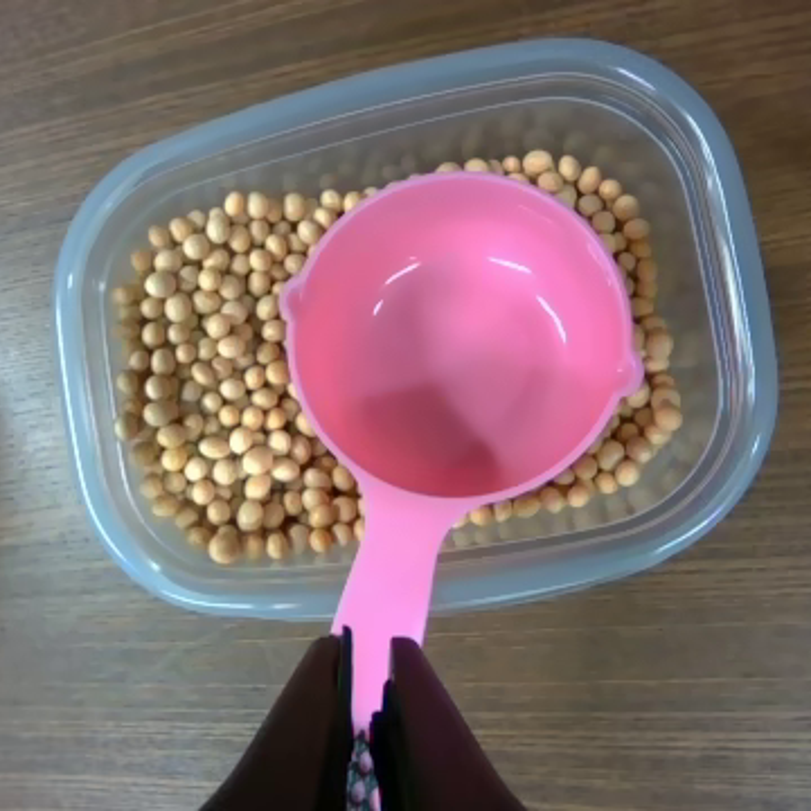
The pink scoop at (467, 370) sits 6.8 inches from the camera.
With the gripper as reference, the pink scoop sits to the right.
